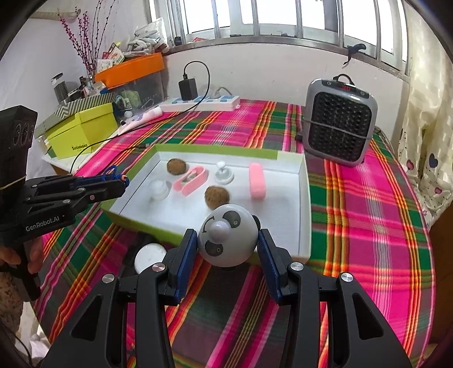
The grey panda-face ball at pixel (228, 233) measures 0.044m across.
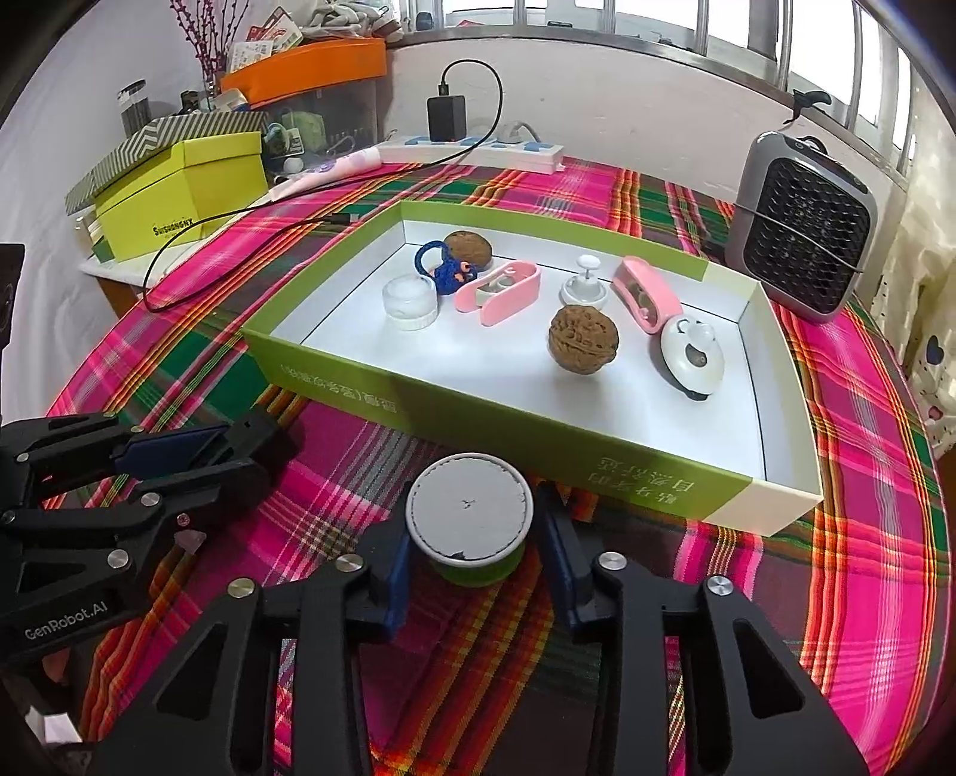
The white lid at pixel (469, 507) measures 0.033m across.
